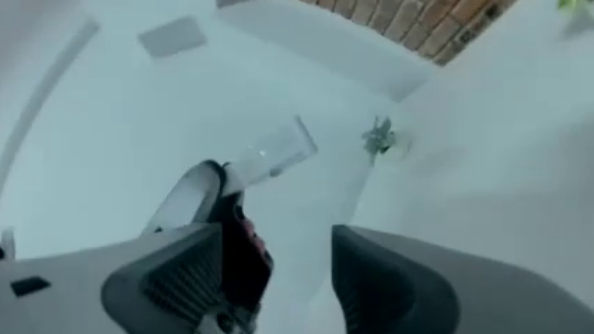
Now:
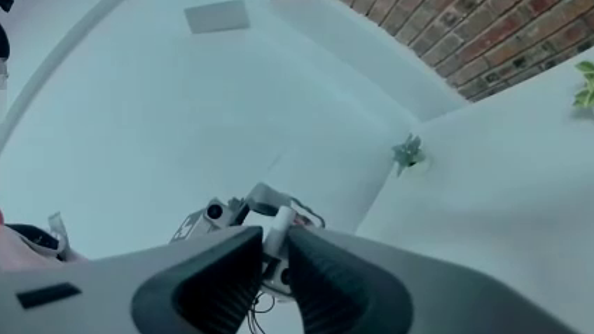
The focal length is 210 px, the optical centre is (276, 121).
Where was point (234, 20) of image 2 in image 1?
[190, 38]
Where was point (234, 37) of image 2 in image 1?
[193, 53]
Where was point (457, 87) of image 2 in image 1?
[431, 58]
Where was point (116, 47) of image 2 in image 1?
[87, 83]
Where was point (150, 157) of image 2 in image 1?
[124, 186]
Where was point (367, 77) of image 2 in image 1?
[327, 66]
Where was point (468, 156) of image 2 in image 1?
[447, 126]
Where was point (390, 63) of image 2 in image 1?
[351, 47]
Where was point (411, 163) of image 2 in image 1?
[383, 149]
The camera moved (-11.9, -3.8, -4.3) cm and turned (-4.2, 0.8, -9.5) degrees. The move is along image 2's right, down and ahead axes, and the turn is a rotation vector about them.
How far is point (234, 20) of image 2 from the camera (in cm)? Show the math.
In image 1: (190, 38)
Lens distortion: too large to triangulate
Depth ≈ 75.5 cm
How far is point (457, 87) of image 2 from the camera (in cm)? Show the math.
In image 1: (431, 58)
Lens distortion: too large to triangulate
Depth ≈ 60.2 cm
